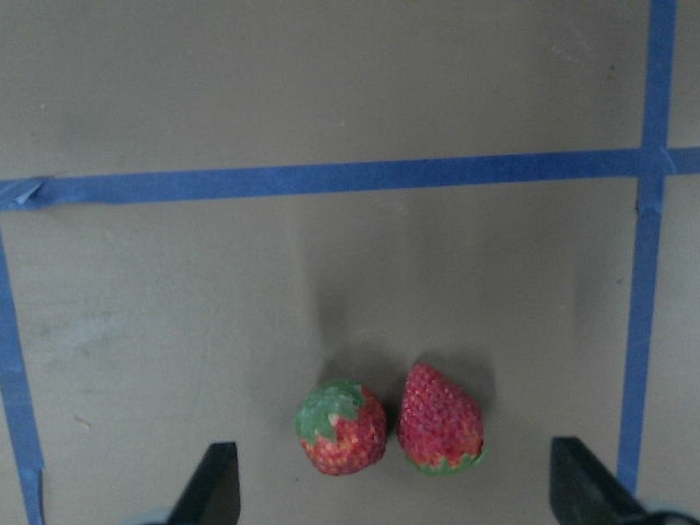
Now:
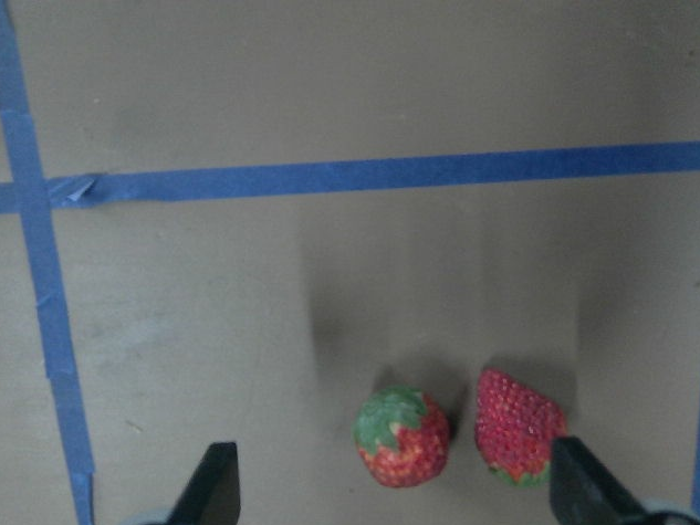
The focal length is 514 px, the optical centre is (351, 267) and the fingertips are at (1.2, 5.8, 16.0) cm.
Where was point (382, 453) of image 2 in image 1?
[320, 443]
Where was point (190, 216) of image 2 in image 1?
[137, 218]
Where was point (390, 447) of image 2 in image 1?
[328, 437]
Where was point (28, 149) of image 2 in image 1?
out of view
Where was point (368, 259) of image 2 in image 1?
[311, 259]
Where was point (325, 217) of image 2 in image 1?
[269, 219]
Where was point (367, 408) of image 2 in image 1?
[308, 401]
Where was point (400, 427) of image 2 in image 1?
[338, 418]
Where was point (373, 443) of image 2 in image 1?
[313, 434]
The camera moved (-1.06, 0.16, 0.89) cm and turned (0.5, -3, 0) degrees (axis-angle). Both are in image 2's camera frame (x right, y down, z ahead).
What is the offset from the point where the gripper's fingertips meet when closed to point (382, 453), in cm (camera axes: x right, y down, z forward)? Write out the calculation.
In image 1: (320, 443)
Lens distortion: small
Corrected for the turn = (320, 443) rotated by (-0.5, 3, 0) degrees = (347, 448)
Disparity in x = 347 − 382 = -35 px
Pixels from centre = 347 − 351 = -4 px
Depth = (focal length × move right − pixels from centre × move ahead) / disparity = (514 × (-1.06) − (-4) × 0.89) / (-35) = (-544.84 − (-3.56)) / (-35) = -541.28 / (-35) = 15.5 cm
Right of the camera = (x − centre x) × depth / focal length = (382 − 351) × 15.5 / 514 = 0.9 cm
Down from the camera = (y − centre y) × depth / focal length = (453 − 267) × 15.5 / 514 = 5.6 cm
Offset = (right, down, depth) − fingertips = (0.9, 5.6, 15.5) − (1.2, 5.8, 16.0) = (-0.3, -0.2, -0.5) cm
Between the fingers? yes
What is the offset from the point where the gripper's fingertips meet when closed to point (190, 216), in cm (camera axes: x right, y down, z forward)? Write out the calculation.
In image 1: (137, 218)
Lens distortion: small
Corrected for the turn = (137, 218) rotated by (-0.5, 3, 0) degrees = (168, 223)
Disparity in x = 168 − 190 = -22 px
Pixels from centre = 168 − 351 = -183 px
Depth = (focal length × move right − pixels from centre × move ahead) / disparity = (514 × (-1.06) − (-183) × 0.89) / (-22) = (-544.84 − (-162.87)) / (-22) = -381.97 / (-22) = 17.4 cm
Right of the camera = (x − centre x) × depth / focal length = (190 − 351) × 17.4 / 514 = -5.5 cm
Down from the camera = (y − centre y) × depth / focal length = (216 − 267) × 17.4 / 514 = -1.7 cm
Offset = (right, down, depth) − fingertips = (-5.5, -1.7, 17.4) − (1.2, 5.8, 16.0) = (-6.7, -7.5, 1.4) cm
Between the fingers? no
